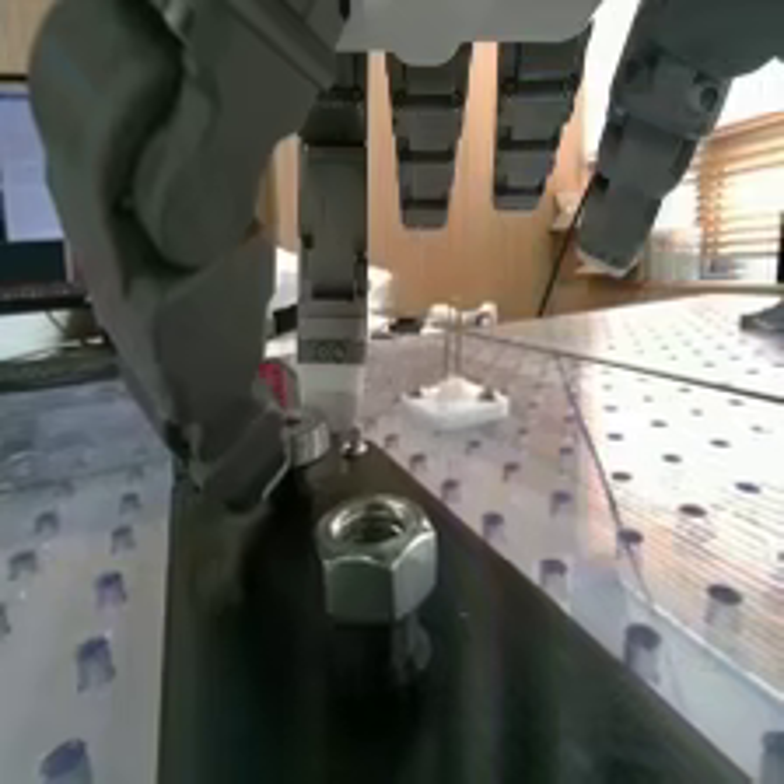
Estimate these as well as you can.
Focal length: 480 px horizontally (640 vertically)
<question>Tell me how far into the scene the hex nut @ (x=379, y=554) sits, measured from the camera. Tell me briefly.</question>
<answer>7.3 centimetres or so.</answer>
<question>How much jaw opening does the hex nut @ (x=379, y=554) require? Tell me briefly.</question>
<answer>Something like 1.8 centimetres.</answer>
